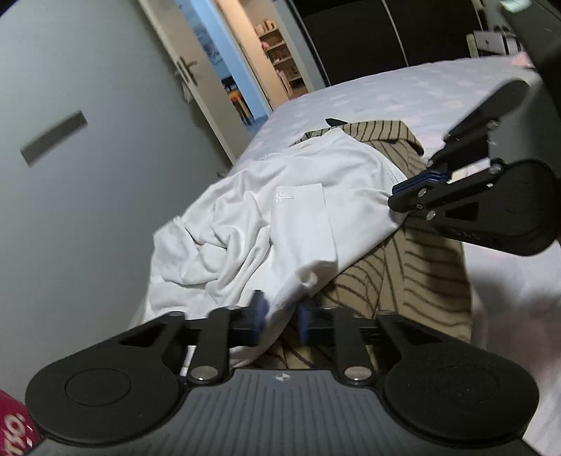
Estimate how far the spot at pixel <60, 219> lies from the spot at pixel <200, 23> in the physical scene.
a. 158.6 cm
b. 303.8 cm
b.
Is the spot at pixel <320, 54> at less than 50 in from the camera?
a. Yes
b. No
b.
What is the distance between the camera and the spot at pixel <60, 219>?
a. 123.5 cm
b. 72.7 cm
b.
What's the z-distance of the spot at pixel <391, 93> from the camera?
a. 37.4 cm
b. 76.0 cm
b.
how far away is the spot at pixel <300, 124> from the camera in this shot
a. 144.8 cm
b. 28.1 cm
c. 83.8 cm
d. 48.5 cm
c.
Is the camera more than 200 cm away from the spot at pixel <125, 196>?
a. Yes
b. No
b.
